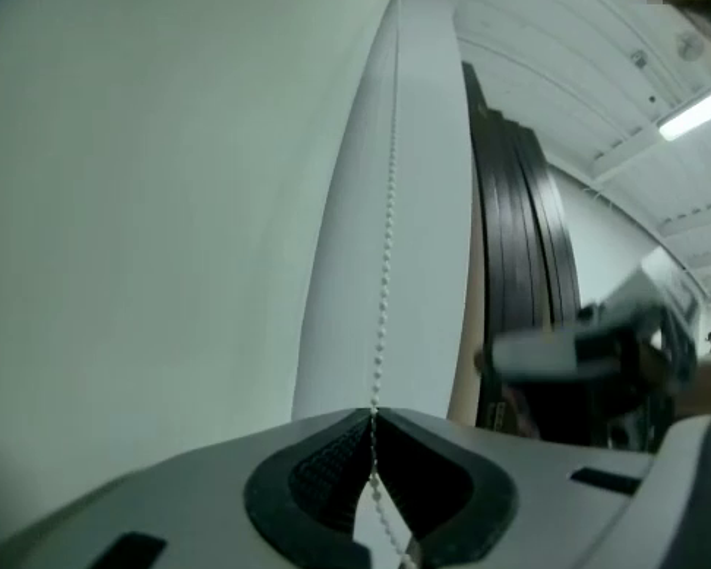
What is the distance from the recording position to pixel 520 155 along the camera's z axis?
0.528m

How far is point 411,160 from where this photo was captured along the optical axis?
0.304 m

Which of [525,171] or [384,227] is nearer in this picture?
[384,227]

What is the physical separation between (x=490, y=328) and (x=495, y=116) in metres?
0.692

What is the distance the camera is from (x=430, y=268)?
27.9 cm

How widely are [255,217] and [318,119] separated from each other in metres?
0.186

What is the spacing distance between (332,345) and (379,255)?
0.424 feet

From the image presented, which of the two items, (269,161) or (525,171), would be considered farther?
(525,171)

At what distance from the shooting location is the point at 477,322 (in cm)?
34.2

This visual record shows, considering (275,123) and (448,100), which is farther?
(448,100)

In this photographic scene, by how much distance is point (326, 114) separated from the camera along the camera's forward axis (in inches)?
11.66

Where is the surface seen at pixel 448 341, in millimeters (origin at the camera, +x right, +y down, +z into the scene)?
(121, 74, 267)

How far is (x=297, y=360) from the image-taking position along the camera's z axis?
25.8cm

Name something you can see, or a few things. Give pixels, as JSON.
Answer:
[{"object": "chain", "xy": [384, 287]}]

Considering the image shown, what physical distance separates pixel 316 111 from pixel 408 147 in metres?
0.148

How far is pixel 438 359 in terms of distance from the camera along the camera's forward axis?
265 millimetres

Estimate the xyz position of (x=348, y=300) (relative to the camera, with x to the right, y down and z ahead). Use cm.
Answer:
(-0.8, 2.0, 27.2)

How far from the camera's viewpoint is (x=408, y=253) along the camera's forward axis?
281 millimetres
